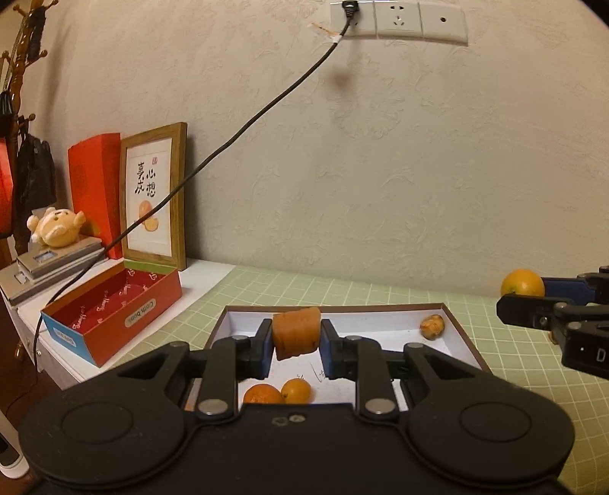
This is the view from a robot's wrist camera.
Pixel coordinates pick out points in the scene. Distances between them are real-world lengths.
pixel (x=314, y=131) to pixel (x=308, y=208) straight line - 0.157m
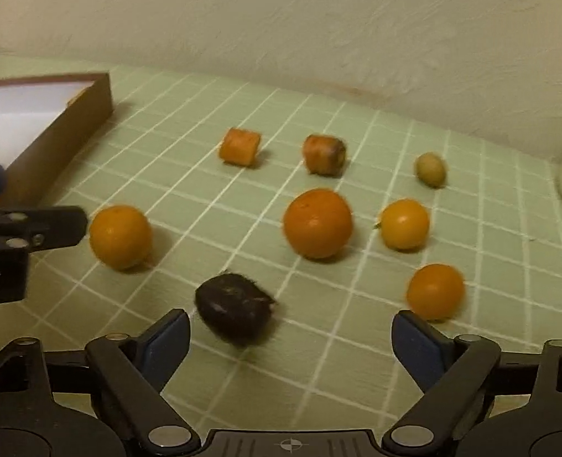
pixel (x=155, y=393) to pixel (x=426, y=149) straight line - 0.353m
